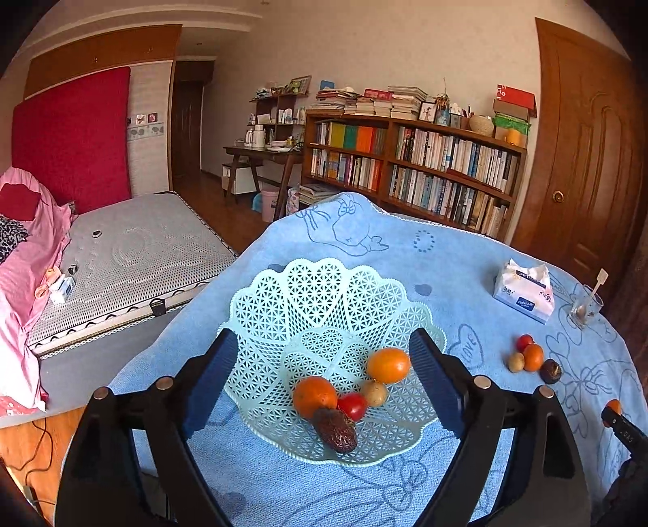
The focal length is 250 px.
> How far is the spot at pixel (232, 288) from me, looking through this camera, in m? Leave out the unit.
0.29
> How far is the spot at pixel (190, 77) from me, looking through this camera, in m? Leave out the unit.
3.31
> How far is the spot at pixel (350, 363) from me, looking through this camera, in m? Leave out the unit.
0.25
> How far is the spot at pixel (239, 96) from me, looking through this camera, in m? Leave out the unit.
2.97
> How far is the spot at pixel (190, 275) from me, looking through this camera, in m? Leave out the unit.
0.93
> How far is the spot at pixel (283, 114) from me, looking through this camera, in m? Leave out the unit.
2.12
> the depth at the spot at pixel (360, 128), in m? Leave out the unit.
1.57
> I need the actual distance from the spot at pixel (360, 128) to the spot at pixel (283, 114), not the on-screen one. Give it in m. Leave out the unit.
1.00
